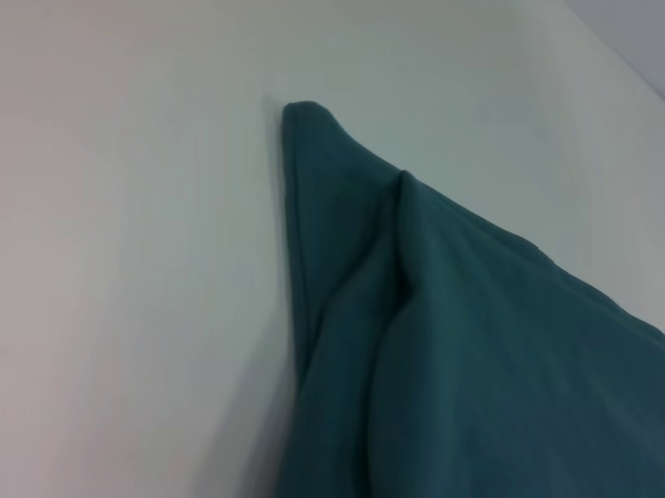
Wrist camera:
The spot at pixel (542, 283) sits forty centimetres from the camera.
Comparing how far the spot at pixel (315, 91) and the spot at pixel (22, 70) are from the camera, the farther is the spot at pixel (315, 91).
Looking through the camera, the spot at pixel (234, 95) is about twenty-nine centimetres away.
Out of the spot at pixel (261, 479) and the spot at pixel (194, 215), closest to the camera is the spot at pixel (261, 479).
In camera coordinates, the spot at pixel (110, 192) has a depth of twenty-two centimetres.
